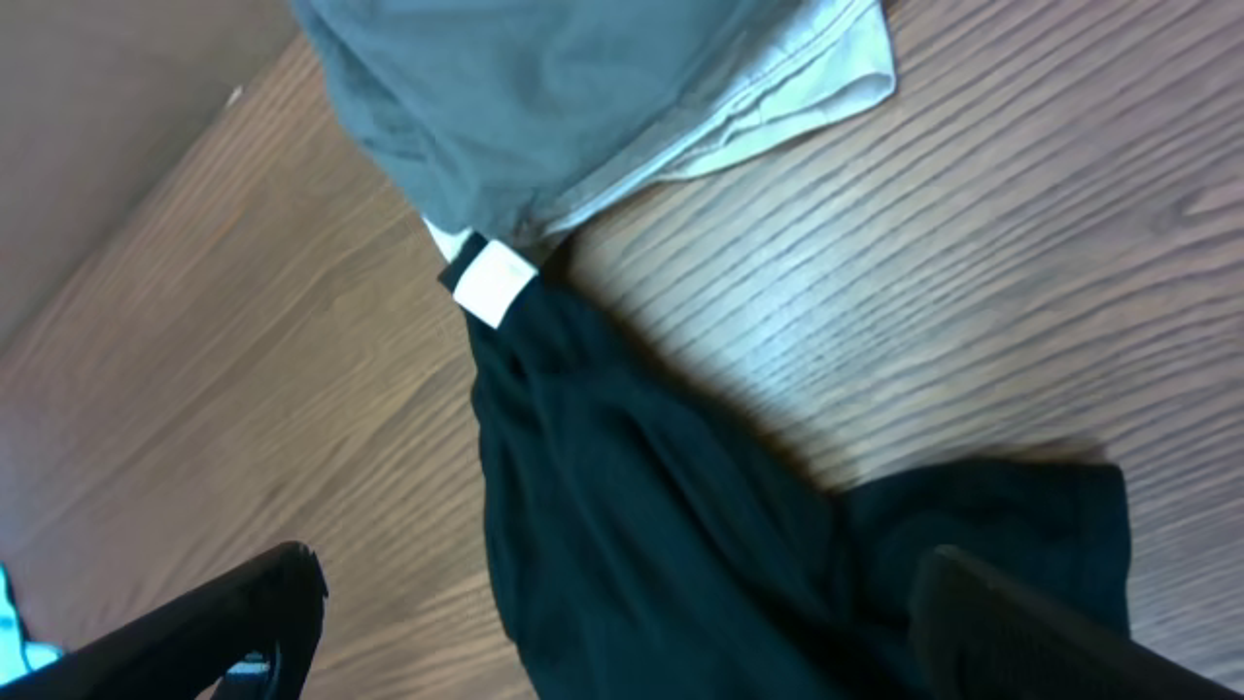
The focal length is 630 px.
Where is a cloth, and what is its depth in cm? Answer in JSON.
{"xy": [702, 582], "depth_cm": 29.1}
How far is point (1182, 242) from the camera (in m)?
0.250
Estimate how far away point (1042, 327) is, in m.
0.268
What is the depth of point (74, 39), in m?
0.381
